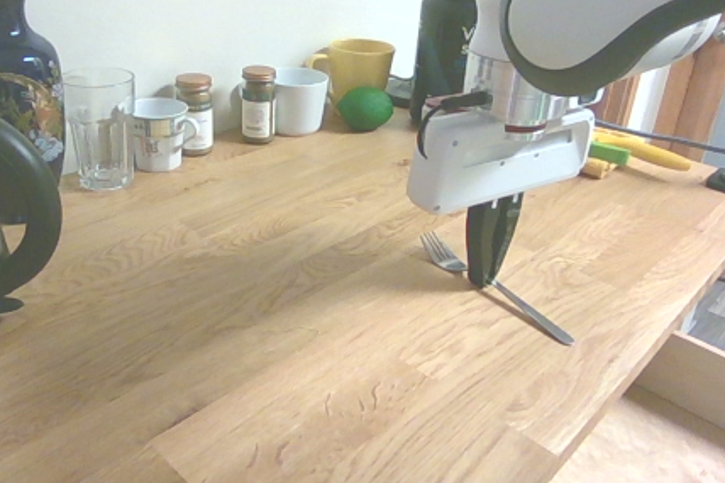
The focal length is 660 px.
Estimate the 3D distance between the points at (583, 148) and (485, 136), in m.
0.137
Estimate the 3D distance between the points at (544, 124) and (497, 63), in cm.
7.7
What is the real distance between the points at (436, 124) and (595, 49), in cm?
16.0
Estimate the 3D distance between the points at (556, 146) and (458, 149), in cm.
12.6
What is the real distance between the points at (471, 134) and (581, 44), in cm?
15.4
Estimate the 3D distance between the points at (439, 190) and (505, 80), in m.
0.103
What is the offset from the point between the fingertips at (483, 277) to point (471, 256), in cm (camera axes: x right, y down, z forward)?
-1.4, -2.1, -1.0
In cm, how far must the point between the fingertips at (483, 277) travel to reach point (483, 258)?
3.4
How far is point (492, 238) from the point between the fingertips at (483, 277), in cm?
5.2
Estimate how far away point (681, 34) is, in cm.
43.0
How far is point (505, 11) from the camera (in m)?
0.425
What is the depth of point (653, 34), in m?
0.375
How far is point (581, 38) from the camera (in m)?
0.391
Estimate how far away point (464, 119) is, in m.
0.539
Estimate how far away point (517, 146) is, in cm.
57.8
